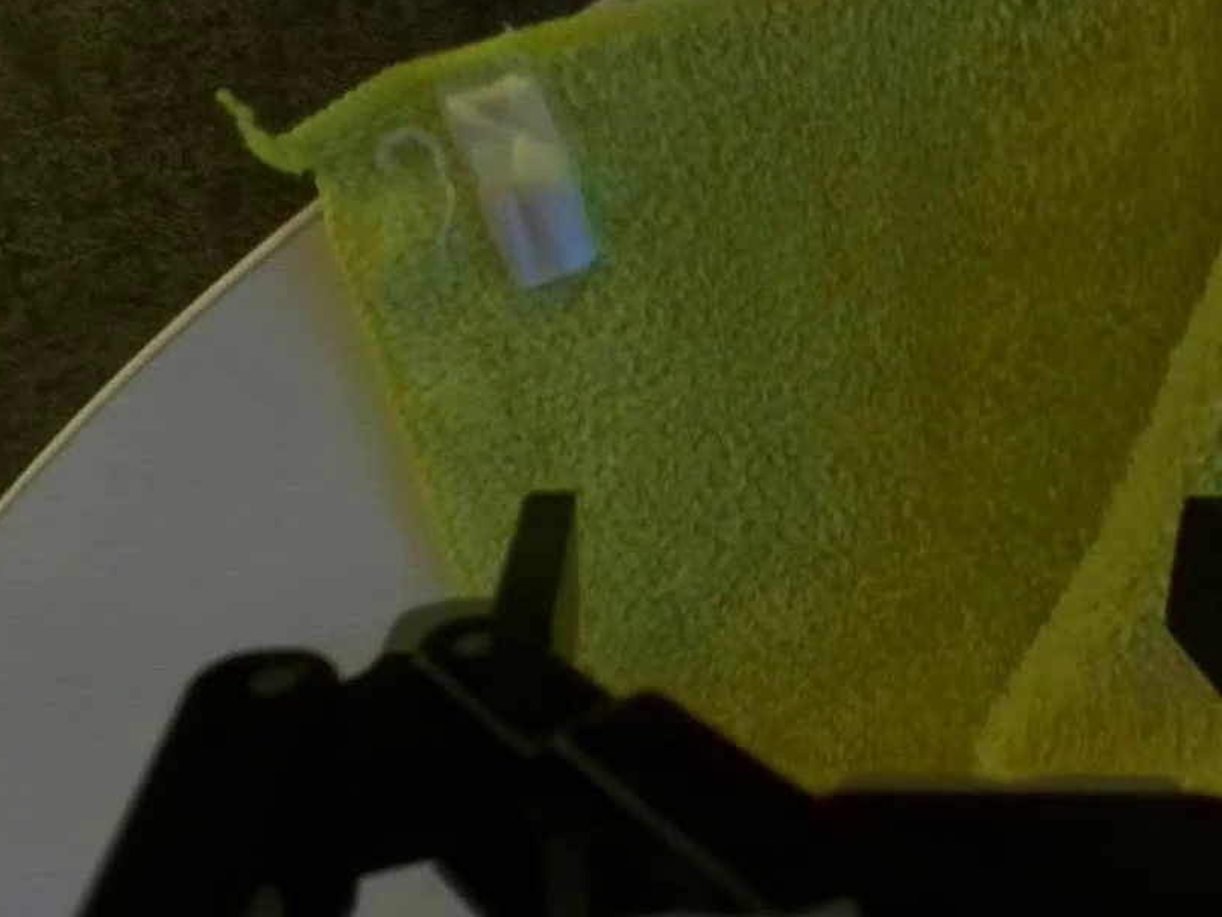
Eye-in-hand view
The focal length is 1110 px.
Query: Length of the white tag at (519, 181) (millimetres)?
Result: roughly 38 mm
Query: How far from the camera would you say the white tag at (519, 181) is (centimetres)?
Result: roughly 20.8 cm
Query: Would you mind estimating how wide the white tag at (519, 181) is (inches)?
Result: roughly 0.8 in
